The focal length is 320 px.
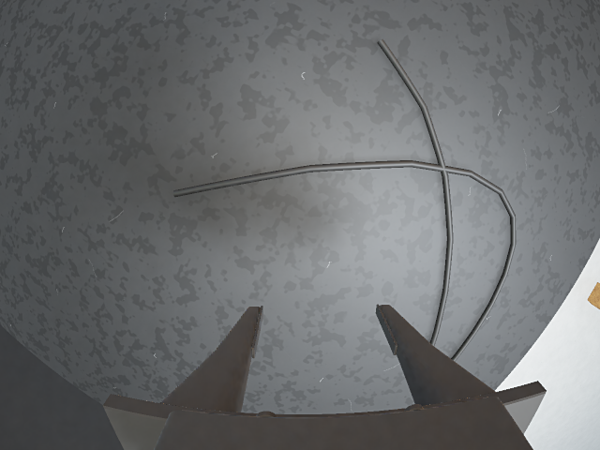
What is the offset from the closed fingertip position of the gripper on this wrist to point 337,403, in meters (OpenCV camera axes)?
(0.022, 0.105, 0.089)

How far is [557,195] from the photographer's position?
191mm

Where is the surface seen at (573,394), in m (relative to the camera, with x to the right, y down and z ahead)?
(1.621, 0.988, 1.228)

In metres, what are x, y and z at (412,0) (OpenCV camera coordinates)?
(0.073, -0.143, 0.163)

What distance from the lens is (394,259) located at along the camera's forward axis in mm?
203

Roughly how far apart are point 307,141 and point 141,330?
0.18 m

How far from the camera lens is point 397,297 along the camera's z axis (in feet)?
0.69

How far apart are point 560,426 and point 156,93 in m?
2.50

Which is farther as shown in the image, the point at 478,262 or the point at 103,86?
the point at 478,262

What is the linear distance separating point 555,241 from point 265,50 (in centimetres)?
25.3

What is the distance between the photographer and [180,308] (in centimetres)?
21.3

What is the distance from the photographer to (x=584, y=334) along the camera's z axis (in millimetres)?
1124

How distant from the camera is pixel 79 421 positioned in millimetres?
381

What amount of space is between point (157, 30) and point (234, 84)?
69mm

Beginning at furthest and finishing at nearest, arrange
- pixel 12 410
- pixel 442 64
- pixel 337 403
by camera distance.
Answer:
pixel 12 410 > pixel 337 403 > pixel 442 64

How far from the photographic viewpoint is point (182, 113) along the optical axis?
7.16 inches

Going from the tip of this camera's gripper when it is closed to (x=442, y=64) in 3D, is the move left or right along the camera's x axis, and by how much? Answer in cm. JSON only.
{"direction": "right", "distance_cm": 8.1}

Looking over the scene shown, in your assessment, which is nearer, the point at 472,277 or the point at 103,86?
the point at 103,86

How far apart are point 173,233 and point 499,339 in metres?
0.26

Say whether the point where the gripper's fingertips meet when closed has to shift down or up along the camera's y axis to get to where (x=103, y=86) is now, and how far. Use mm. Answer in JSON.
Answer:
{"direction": "up", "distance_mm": 133}

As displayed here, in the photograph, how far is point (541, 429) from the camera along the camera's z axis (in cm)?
128.8

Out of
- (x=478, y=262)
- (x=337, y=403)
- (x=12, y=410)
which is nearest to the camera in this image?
(x=478, y=262)

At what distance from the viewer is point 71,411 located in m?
0.39

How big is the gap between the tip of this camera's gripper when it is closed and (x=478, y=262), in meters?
0.13

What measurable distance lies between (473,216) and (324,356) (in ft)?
0.47

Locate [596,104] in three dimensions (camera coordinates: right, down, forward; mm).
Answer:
(246, -98, 172)
